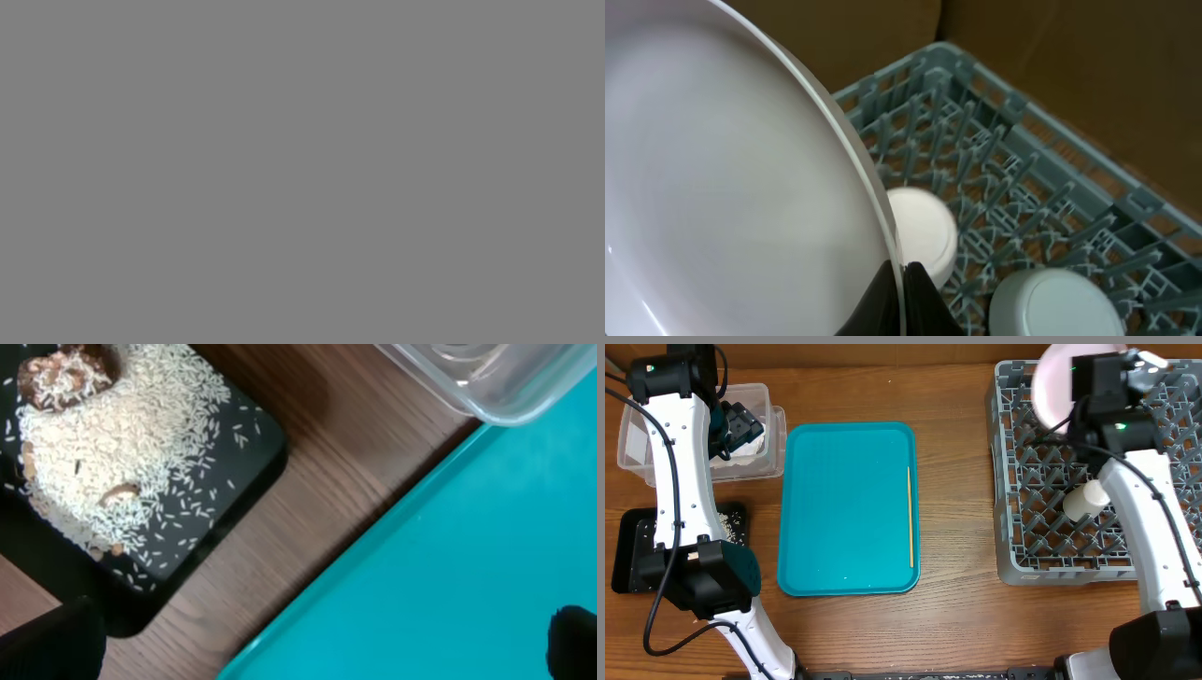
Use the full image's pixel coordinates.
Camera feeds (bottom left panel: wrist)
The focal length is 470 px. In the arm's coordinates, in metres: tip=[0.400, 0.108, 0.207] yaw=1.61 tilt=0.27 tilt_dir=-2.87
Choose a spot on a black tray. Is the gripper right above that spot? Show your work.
Black tray: at (198, 509)
Going straight down, the gripper lands at: (347, 447)
Gap right in the image ~ -0.102 m
Gap up in the image ~ -0.045 m
Image right, in the arm's axes = (cos(yaw), sin(yaw)) = (cos(1.61), sin(1.61)) = (-0.039, 0.999)
Image up, in the arm's axes = (-sin(yaw), cos(yaw)) = (-0.999, -0.039)
Move = gap right * image right + gap up * image up = -0.102 * (-0.039, 0.999) + (-0.045) * (-0.999, -0.039) = (0.049, -0.100) m
Target = tip + move = (0.400, 0.108) + (0.049, -0.100) = (0.449, 0.008) m
Length of the move = sqrt(0.049**2 + (-0.100)**2) = 0.111 m
Lined up (within 0.02 m)? 0.111 >= 0.02, so no
